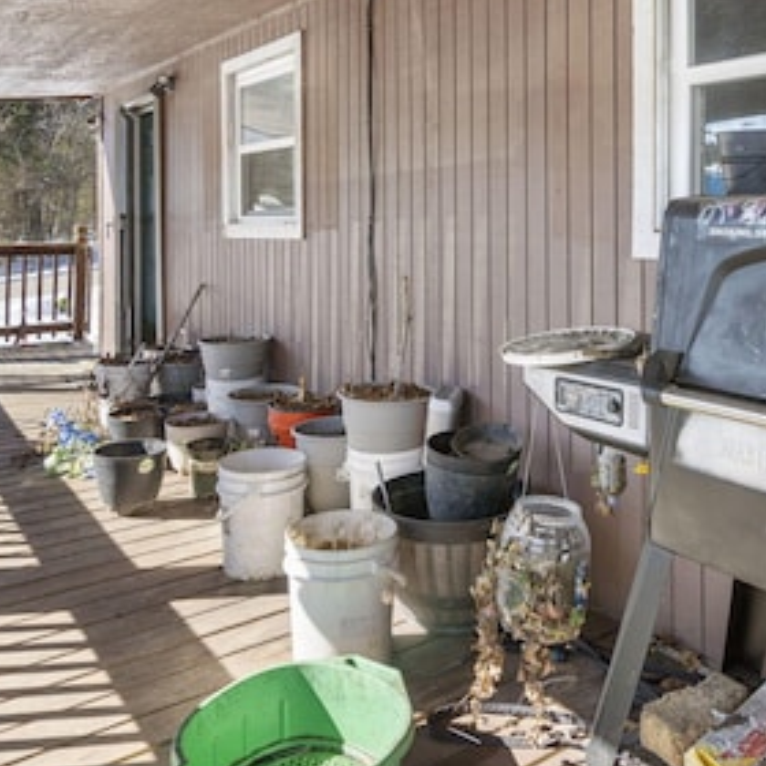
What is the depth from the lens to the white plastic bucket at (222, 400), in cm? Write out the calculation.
Edge pixels: (205, 382), (264, 382)
Actual size across the view: about 32.0 cm
Apparent size = 264 - 205 = 59 px
Focal length: about 920 px
Distance from the camera = focal length * actual size / apparent size = 920 * 32.0 / 59 = 499.0 cm
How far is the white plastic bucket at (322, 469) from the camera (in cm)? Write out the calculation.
Edge pixels: (316, 417), (333, 510)
Actual size across the view: about 37.6 cm
Apparent size = sqrt((333 - 316)^2 + (510 - 417)^2) = 95 px
Distance from the camera = focal length * actual size / apparent size = 920 * 37.6 / 95 = 364.1 cm
